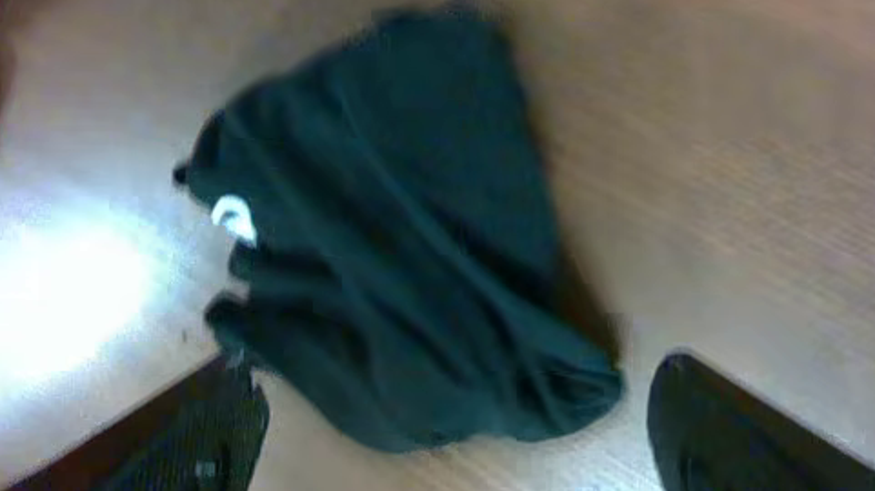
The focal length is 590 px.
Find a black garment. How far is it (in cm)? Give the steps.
Location: (372, 150)
Opposite edges: (315, 59), (446, 443)
Span in the image = √((446 - 315)² + (443 - 59)²) = 406 px
Real span ≈ 17.5 cm
Distance = focal length × real span / span in the image = 590 × 17.5 / 406 = 25.4 cm
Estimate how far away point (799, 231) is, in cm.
24.5
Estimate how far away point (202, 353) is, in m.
0.336
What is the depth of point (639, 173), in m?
0.260
